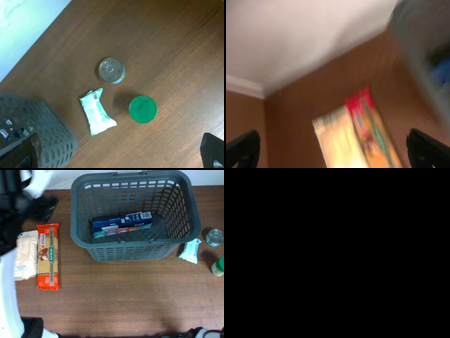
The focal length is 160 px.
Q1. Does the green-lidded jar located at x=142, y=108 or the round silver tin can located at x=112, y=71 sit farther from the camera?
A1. the round silver tin can

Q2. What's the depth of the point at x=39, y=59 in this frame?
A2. 59.5 cm

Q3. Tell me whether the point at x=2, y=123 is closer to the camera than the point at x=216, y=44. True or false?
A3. true

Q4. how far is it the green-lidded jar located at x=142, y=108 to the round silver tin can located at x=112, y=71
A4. 15.0 cm

